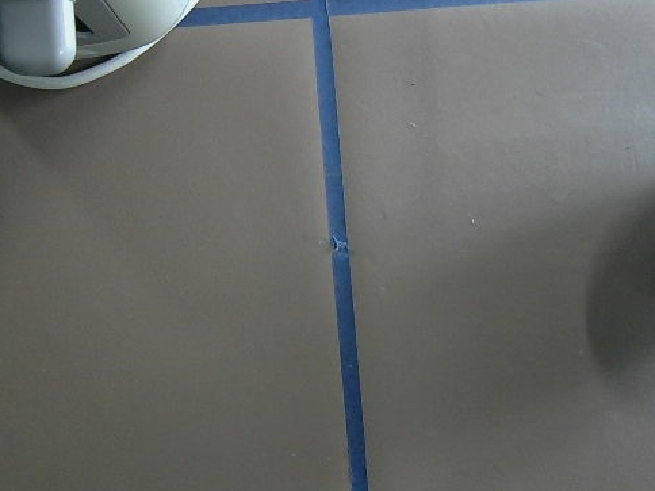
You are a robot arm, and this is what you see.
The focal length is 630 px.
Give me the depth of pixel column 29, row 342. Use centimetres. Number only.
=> 34.2
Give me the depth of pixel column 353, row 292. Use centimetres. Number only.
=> 35.9
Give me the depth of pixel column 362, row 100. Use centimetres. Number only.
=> 35.3
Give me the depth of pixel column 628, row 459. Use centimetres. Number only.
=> 38.1
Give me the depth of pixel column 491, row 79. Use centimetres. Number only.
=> 36.0
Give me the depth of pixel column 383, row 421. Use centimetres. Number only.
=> 36.5
